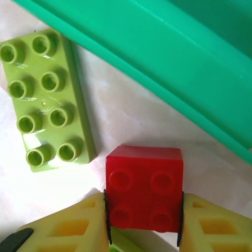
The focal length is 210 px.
The span of the red two-by-two brick @ (144, 178) from edge to edge is thirty millimetres.
The range from the camera to the red two-by-two brick @ (144, 178) is eighty millimetres.
